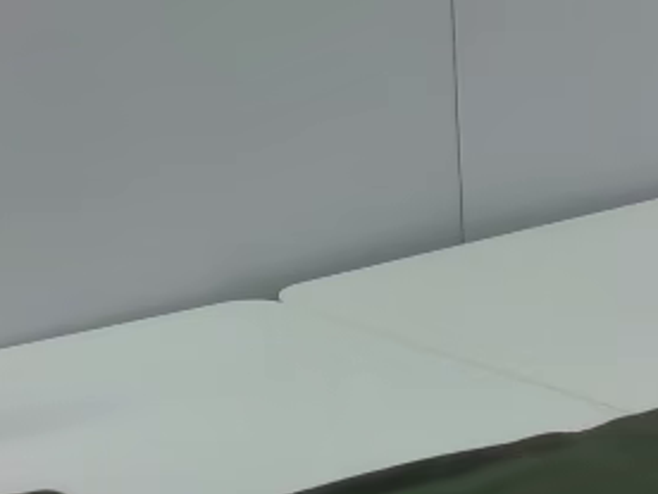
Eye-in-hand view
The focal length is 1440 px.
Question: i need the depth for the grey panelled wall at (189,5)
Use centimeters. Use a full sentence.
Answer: The grey panelled wall at (189,5) has a depth from the camera of 89.0 cm.

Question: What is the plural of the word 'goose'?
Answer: Geese.

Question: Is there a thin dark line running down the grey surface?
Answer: Yes, a thin dark line runs down the grey surface on the right side.

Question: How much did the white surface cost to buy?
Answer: The photo can't show its price.

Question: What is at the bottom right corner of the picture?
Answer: Something dark green, not clearly identifiable.

